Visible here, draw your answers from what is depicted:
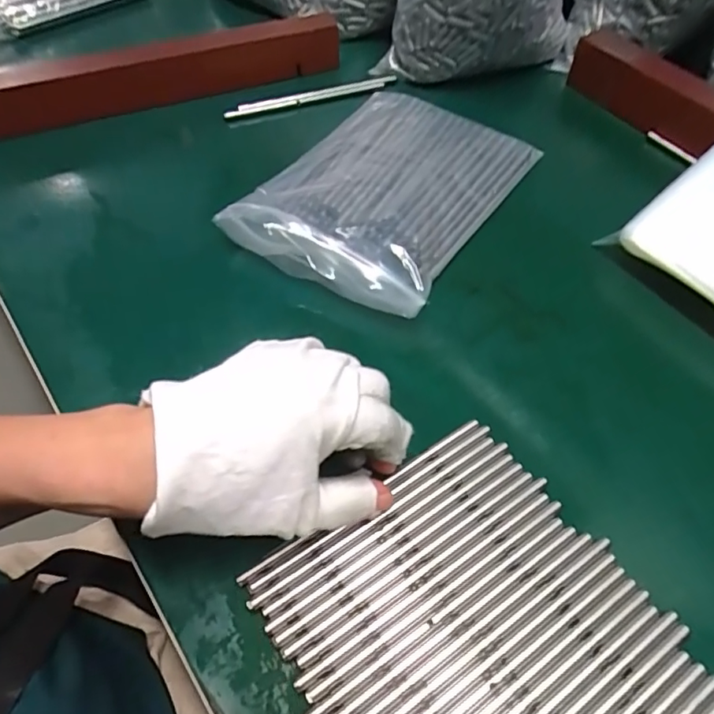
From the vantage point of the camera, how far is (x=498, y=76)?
45.3 centimetres

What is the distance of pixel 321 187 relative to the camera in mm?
344

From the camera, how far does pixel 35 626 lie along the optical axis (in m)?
0.320

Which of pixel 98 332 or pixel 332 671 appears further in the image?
pixel 98 332

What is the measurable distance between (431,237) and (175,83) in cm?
27.6

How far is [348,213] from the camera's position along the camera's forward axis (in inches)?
13.10

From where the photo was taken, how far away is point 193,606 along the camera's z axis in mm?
227

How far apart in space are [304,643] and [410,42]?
0.429 meters

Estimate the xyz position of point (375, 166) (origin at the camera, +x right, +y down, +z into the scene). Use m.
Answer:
(0.012, -0.128, 0.357)

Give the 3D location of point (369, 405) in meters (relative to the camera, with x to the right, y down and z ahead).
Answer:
(0.005, 0.020, 0.223)

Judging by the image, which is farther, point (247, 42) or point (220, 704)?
point (247, 42)

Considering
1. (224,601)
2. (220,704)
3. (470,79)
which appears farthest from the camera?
(470,79)

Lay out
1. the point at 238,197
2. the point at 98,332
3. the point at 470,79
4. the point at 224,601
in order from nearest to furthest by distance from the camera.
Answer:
1. the point at 224,601
2. the point at 98,332
3. the point at 238,197
4. the point at 470,79

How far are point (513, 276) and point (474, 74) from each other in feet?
0.701

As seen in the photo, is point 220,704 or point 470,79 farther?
point 470,79

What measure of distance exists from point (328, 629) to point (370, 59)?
451mm

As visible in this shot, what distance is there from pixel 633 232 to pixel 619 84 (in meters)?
0.177

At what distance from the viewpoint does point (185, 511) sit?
0.194 m

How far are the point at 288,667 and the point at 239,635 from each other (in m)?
0.025

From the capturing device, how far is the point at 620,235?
320 mm

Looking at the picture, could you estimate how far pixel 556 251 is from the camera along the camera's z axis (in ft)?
1.141

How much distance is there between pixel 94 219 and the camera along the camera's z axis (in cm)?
36.5

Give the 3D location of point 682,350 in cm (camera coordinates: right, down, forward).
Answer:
(18.9, -0.4, 30.8)
